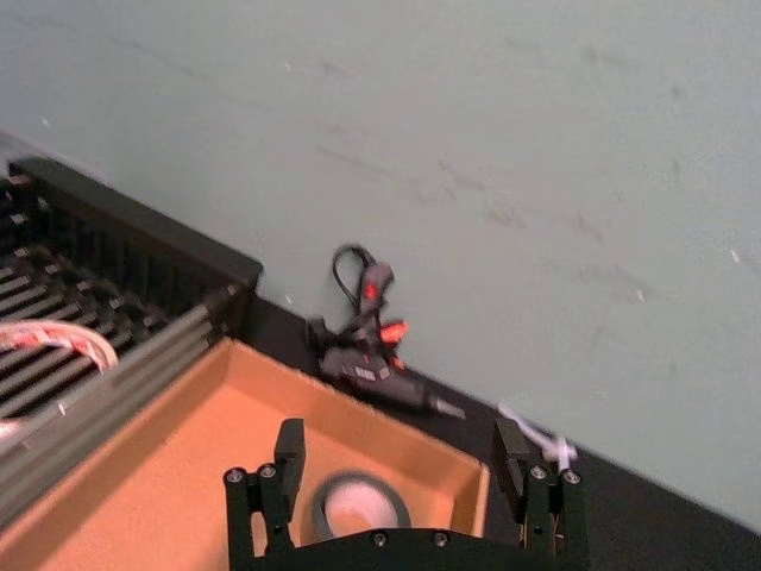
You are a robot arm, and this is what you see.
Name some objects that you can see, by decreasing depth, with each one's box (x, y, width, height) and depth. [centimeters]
- white plastic clip: [497, 402, 81, 70]; 37.6 cm
- red white tape roll: [0, 320, 118, 120]; 31.1 cm
- gray tape roll: [312, 471, 99, 70]; 27.6 cm
- orange cardboard box: [0, 340, 489, 231]; 26.1 cm

